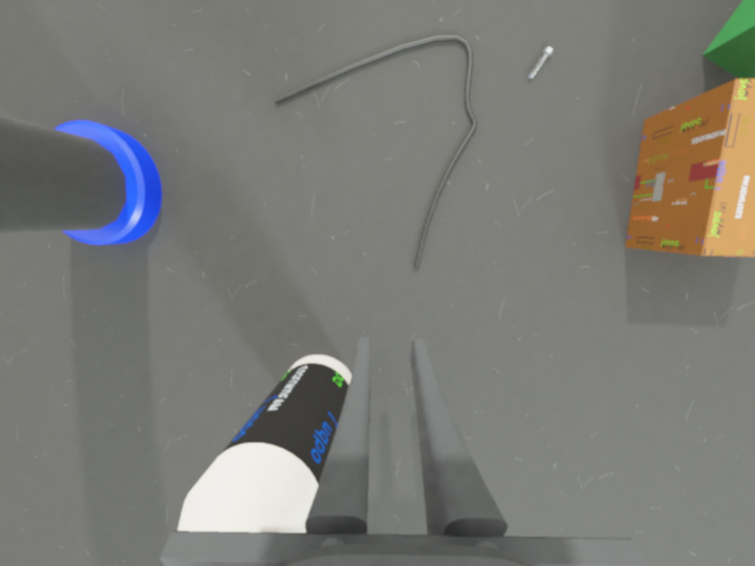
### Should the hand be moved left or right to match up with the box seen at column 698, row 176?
right

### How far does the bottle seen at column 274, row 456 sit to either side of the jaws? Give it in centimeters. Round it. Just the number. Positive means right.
-6

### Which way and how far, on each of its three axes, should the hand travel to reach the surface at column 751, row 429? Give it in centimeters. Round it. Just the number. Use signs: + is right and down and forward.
[28, 12, 4]

